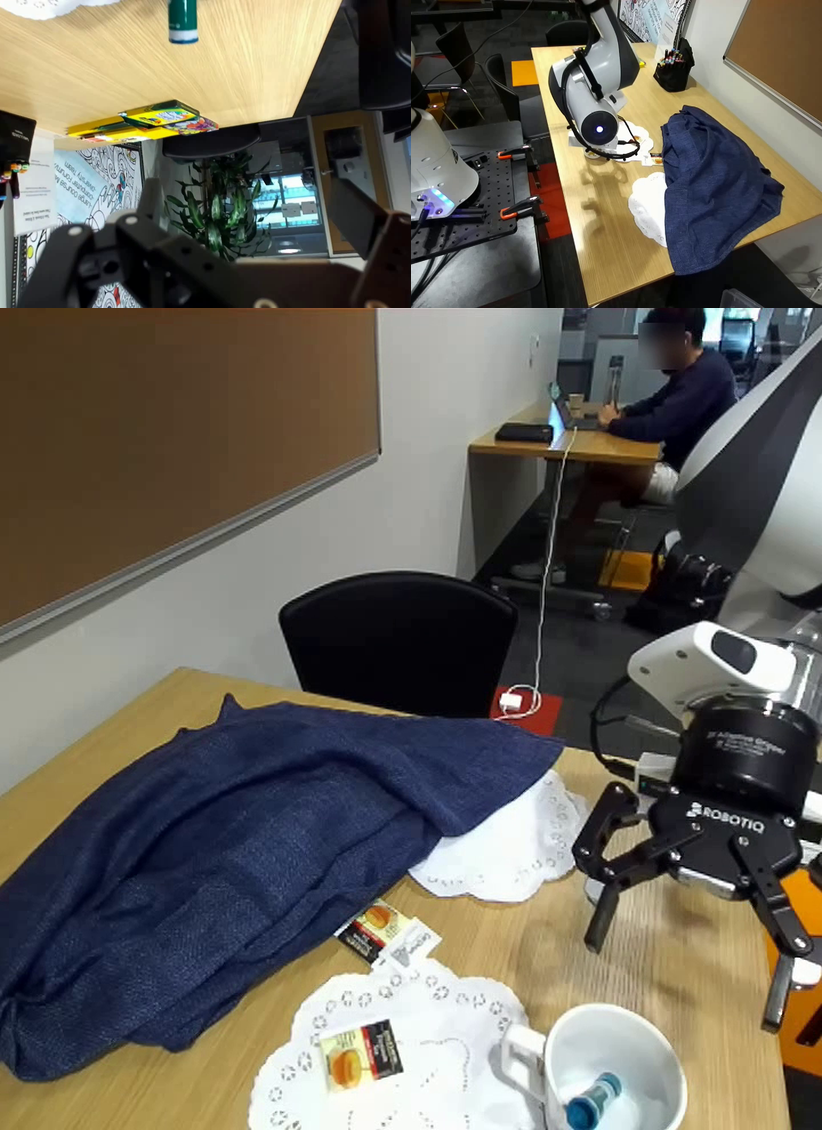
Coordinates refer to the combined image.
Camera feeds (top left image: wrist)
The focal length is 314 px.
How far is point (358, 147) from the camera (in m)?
4.414
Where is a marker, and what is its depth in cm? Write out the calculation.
Pixel: (182, 21)
Endpoints: (168, 22), (197, 21)
Size in pixels = √((197 − 168)² + (22 − 21)²) = 29 px
Actual size ≈ 1.8 cm
Distance from the camera = focal length × actual size / size in pixels = 314 × 1.8 / 29 = 19.5 cm
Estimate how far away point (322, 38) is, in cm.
49.7
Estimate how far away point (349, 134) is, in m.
4.482
